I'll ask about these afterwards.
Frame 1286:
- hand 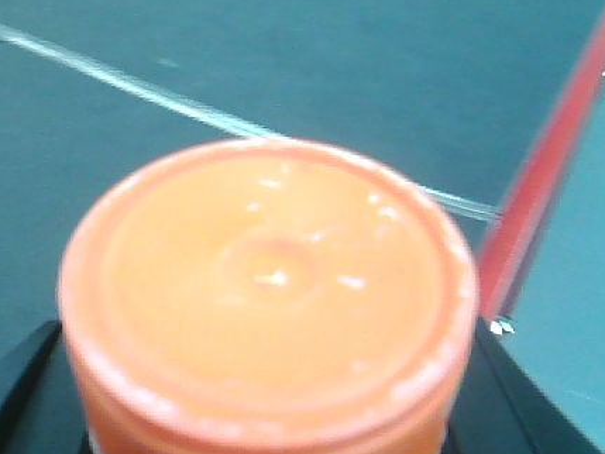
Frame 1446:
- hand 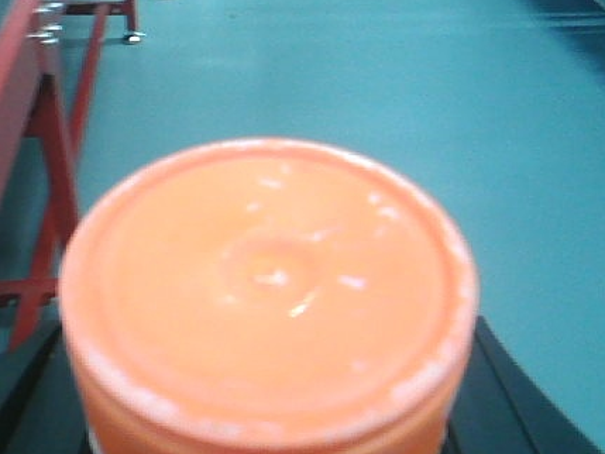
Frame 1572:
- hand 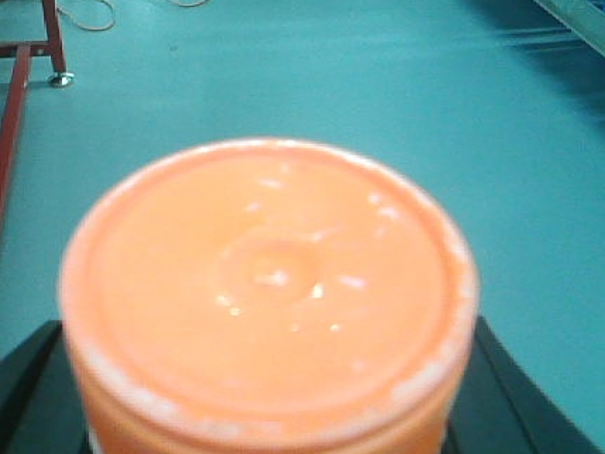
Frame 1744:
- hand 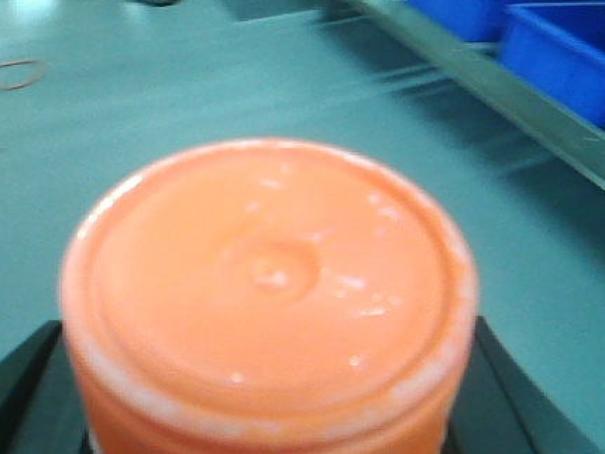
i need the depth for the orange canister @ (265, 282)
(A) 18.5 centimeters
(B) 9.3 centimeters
B
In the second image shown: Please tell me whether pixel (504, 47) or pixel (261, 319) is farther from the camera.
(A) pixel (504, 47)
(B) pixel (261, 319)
A
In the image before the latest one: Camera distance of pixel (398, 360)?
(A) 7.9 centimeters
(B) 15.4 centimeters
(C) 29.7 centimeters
A
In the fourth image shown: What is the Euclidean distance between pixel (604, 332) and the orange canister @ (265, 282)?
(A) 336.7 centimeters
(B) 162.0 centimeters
B
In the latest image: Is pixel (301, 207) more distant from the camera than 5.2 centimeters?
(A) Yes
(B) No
A
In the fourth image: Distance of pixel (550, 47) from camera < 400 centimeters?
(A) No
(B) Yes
B
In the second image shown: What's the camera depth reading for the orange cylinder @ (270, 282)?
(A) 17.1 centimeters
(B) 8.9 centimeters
B
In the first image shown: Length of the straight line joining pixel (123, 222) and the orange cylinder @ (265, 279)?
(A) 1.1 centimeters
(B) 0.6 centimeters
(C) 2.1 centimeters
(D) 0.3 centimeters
C
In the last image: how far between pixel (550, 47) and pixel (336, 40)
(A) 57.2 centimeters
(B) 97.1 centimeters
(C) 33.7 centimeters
B
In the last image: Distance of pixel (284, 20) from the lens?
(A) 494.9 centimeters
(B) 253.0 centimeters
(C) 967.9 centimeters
B
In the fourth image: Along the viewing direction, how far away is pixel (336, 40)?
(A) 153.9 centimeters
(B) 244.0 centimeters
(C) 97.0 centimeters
B
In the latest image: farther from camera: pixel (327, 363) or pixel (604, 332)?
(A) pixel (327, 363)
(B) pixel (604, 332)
B
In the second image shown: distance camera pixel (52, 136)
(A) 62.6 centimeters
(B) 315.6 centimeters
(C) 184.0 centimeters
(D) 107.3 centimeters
D
